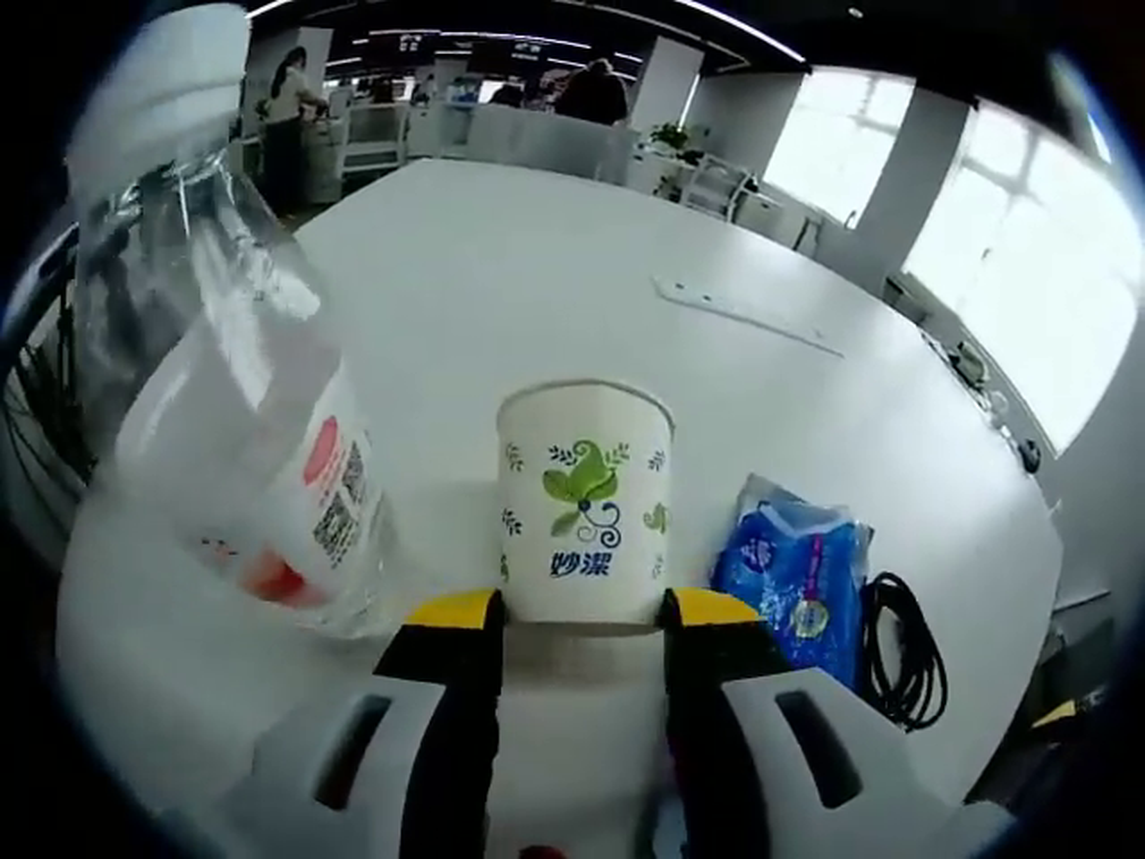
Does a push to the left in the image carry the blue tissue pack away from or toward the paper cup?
toward
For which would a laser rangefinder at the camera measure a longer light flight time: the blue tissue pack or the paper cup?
the blue tissue pack
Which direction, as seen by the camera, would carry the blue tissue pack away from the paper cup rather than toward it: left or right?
right
